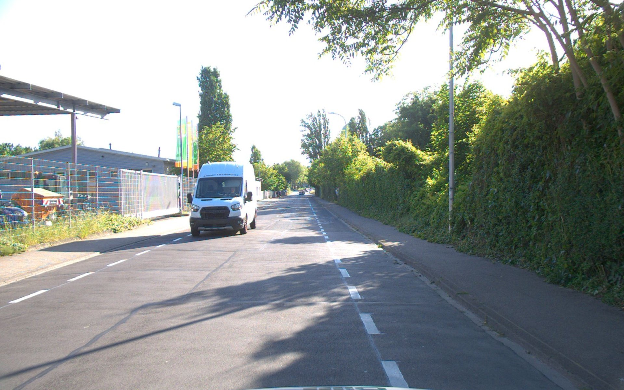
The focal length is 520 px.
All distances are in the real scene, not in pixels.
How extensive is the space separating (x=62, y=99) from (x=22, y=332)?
17.4 meters

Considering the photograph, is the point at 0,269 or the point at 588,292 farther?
the point at 0,269

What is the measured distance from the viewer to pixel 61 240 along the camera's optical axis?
1701cm

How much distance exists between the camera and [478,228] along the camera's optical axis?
43.1ft

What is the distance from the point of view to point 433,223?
17295 millimetres

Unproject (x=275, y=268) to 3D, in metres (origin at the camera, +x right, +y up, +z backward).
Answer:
(-0.86, -1.53, -10.92)

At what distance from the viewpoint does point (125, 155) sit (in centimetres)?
5447

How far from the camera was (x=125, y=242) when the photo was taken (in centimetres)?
1908

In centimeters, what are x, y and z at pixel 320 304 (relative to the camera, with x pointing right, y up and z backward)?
(5, -152, -739)

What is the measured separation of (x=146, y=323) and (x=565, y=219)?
6366 mm

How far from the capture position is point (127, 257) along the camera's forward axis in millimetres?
13849

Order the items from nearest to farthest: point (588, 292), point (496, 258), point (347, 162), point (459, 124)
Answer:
point (588, 292) < point (496, 258) < point (459, 124) < point (347, 162)

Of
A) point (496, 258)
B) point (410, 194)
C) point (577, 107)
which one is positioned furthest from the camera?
point (410, 194)

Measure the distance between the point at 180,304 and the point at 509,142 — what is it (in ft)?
23.1

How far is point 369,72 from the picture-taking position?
9.88 m

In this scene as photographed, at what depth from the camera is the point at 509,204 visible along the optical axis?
1032 cm

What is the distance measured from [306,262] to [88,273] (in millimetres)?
4653

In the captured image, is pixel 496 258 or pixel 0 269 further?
pixel 0 269

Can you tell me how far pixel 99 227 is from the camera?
20444 mm

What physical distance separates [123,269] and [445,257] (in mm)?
7018

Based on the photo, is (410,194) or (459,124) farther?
(410,194)

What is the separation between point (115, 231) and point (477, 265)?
16.3 meters

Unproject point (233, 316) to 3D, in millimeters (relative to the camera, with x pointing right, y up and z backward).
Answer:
(-1066, -1502, -6662)
